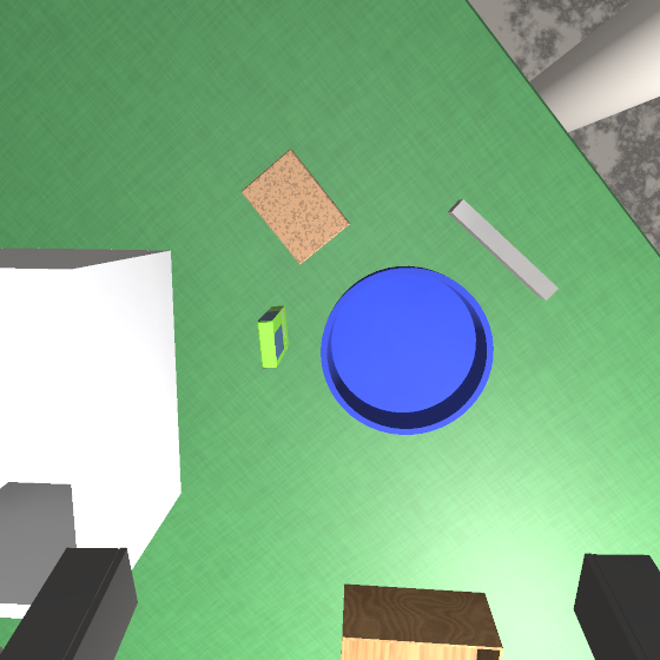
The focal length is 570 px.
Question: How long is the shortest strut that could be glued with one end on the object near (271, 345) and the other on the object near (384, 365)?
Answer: 1 in

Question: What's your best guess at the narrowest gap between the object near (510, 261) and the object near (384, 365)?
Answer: 1 in

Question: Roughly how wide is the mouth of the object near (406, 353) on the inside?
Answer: 4 in

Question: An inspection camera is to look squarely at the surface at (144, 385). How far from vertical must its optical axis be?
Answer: 90°

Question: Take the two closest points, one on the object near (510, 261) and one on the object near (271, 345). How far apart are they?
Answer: 5 in

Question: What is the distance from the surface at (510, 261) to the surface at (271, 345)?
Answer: 6 in

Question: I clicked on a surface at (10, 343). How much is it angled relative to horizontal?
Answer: 0°

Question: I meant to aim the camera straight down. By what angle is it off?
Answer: 12°

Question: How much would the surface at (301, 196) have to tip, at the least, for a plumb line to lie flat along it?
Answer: 90°

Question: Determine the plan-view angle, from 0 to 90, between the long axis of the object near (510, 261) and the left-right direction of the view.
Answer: 42°

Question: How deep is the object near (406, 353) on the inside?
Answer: 1 in

